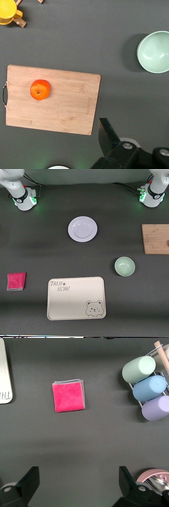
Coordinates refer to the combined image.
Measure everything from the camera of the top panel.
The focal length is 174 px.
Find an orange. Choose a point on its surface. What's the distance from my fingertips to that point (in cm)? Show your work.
Where the fingertips would meet: pixel (48, 129), depth: about 16.4 cm
Orange: pixel (40, 90), depth: about 57.0 cm
Ahead = object depth - fingertip depth = 57.0 - 16.4 = 40.6 cm
Right of the fingertips: about -5.1 cm
Down from the fingertips: about 2.3 cm
Distance = sqrt(ahead^2 + right^2 + down^2) = sqrt(40.6^2 + (-5.1)^2 + 2.3^2) = 41.0 cm
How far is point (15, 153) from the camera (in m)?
0.702
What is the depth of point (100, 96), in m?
0.636
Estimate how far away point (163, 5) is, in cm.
56.0
